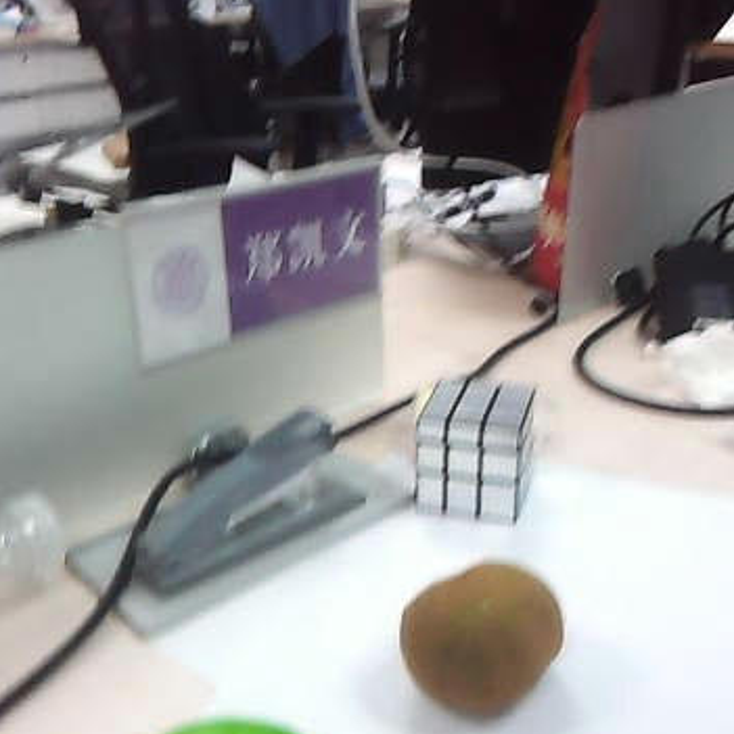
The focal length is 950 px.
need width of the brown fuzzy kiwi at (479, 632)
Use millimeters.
~65 mm

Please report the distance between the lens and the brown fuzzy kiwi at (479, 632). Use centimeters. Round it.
~37 cm

